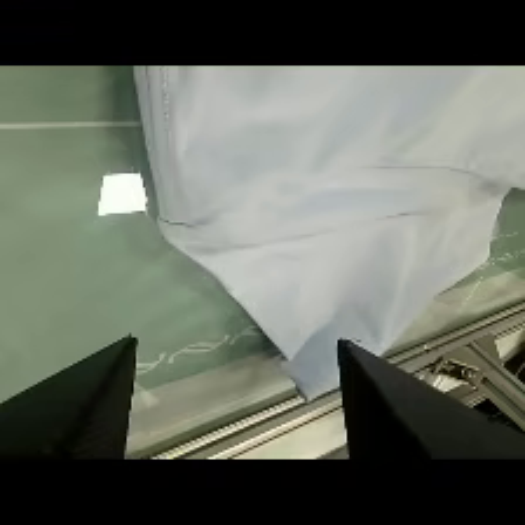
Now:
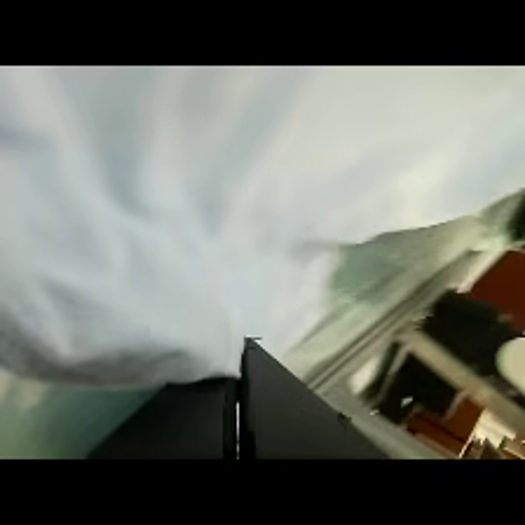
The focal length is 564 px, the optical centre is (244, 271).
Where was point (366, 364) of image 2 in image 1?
[511, 333]
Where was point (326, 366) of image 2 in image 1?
[473, 319]
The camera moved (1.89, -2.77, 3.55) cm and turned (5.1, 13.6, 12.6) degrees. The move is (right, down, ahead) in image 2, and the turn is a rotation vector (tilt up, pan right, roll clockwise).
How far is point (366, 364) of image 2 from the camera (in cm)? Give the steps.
Match in image 1: (511, 333)
Lens distortion: small
Without the rotation = (511, 333) rotated by (-5.1, -13.6, -12.6) degrees = (375, 335)
Disparity in y = 335 - 364 = -29 px
Pixels from centre = 335 - 271 = 64 px
Depth = (focal length × move down - pixels from centre × move ahead) / disparity = (564 × (-2.77) - 64 × 3.55) / (-29) = (-1562.28 - 227.2) / (-29) = -1789.48 / (-29) = 61.7 cm
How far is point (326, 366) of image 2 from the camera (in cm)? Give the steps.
Match in image 1: (473, 319)
Lens distortion: small
Without the rotation = (473, 319) rotated by (-5.1, -13.6, -12.6) degrees = (340, 331)
Disparity in y = 331 - 366 = -35 px
Pixels from centre = 331 - 271 = 60 px
Depth = (focal length × move down - pixels from centre × move ahead) / disparity = (564 × (-2.77) - 60 × 3.55) / (-35) = (-1562.28 - 213) / (-35) = -1775.28 / (-35) = 50.7 cm
